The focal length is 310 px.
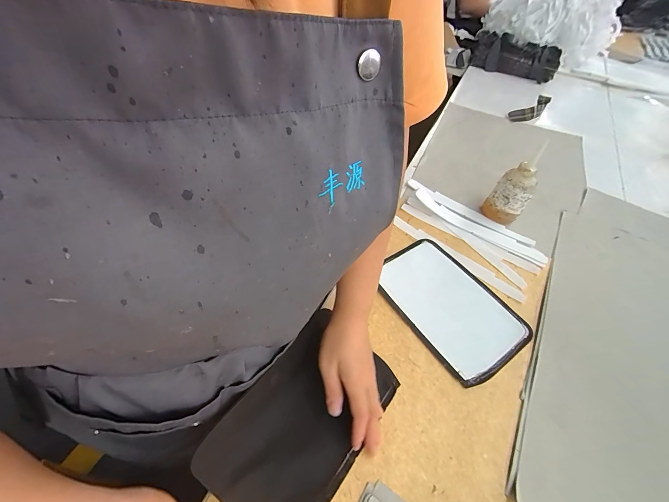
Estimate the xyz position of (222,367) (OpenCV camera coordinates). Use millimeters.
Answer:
(-106, 110, 289)

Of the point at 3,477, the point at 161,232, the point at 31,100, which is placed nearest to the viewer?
the point at 31,100

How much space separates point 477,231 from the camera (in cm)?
56.6

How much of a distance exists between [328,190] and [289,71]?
0.061 metres

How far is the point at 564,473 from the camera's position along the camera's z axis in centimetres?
73.5

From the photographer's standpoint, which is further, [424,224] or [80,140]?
[424,224]

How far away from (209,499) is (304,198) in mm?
334

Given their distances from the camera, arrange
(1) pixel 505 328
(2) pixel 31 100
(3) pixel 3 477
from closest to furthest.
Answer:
(2) pixel 31 100, (3) pixel 3 477, (1) pixel 505 328

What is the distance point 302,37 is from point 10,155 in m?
0.116

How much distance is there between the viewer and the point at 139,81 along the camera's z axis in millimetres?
107

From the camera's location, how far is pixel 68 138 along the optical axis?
0.358ft

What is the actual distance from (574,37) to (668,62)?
492 mm

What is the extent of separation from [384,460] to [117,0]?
419 mm

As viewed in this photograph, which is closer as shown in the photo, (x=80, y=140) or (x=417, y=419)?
(x=80, y=140)

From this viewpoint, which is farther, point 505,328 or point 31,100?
point 505,328

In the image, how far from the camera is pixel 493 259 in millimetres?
531

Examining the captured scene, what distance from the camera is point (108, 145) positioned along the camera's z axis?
0.374 ft

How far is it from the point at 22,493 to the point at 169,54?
0.979ft

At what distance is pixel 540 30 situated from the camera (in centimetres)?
104.1

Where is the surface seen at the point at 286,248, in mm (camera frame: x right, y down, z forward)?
(-26, -1, 170)

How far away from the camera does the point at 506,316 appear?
0.462 metres

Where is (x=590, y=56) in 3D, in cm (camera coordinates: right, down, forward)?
(90.1, -68.4, 107.6)

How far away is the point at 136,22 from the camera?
0.098m
